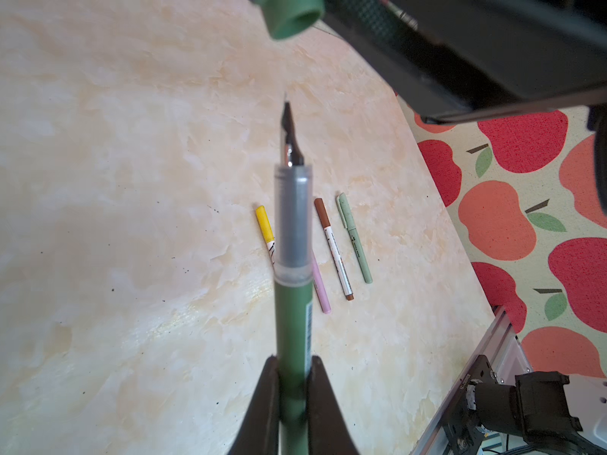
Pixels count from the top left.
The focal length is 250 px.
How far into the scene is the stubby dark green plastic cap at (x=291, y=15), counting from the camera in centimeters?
roughly 5.2 centimeters
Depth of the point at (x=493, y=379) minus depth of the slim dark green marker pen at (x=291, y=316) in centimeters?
roughly 43.3 centimeters
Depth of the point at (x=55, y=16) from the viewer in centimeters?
roughly 24.4 centimeters
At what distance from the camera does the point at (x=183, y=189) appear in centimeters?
roughly 26.8 centimeters
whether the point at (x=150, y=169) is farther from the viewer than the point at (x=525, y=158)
no
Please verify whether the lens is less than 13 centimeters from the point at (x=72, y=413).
no
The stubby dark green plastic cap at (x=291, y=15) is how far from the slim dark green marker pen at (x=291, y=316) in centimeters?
roughly 6.9 centimeters
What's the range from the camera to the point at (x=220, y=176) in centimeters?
roughly 30.0 centimeters
